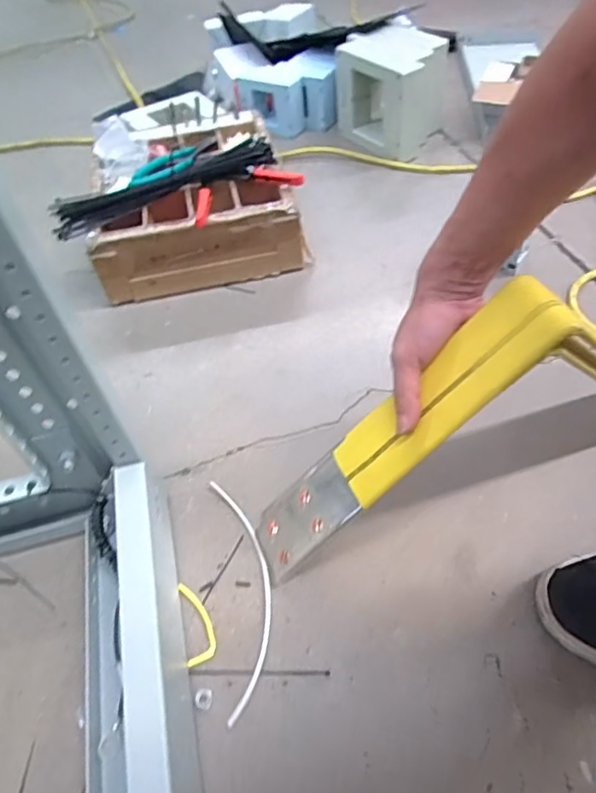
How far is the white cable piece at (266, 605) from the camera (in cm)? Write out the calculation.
Edge pixels: (214, 481), (233, 727)
True span ~ 22.6 cm
Span in pixels = sqrt((233 - 214)**2 + (727 - 481)**2) = 247 px
Focal length ~ 550 px
Depth = focal length * true span / span in pixels = 550 * 22.6 / 247 = 50.3 cm
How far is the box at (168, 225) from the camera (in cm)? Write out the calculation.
Edge pixels: (87, 255), (311, 255)
True span ~ 34.8 cm
Span in pixels = 311 - 87 = 224 px
Depth = focal length * true span / span in pixels = 550 * 34.8 / 224 = 85.4 cm
